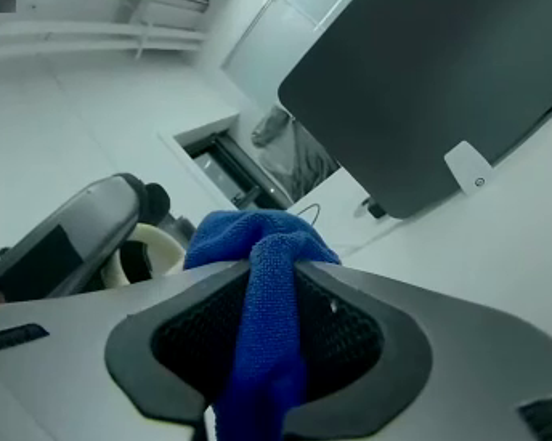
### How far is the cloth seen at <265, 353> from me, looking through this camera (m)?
0.091

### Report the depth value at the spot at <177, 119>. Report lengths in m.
2.051

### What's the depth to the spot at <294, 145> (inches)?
54.3

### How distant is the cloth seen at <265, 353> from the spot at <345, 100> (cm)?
25.1

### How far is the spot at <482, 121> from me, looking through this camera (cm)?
20.1

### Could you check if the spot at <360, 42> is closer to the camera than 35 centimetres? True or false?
True.

